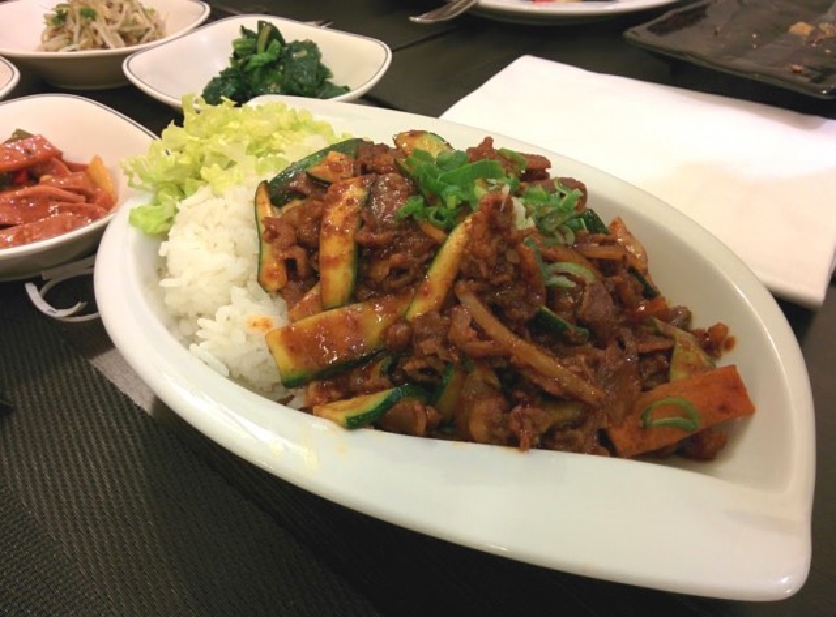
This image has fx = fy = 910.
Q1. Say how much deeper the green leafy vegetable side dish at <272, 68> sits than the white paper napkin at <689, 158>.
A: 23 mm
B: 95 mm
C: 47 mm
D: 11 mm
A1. B

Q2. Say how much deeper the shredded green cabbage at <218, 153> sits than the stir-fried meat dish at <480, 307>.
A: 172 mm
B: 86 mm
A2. B

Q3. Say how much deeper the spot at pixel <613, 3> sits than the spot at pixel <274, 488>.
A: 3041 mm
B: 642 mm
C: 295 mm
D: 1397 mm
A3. C

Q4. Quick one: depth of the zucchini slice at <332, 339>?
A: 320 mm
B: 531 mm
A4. A

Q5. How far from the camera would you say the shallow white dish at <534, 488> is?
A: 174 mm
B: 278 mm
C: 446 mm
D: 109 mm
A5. B

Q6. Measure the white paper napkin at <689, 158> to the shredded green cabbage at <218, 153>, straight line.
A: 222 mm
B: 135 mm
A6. A

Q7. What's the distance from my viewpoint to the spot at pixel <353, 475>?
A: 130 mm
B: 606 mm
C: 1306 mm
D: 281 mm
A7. D

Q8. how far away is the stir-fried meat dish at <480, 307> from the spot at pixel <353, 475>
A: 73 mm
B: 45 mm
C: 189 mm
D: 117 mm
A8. A

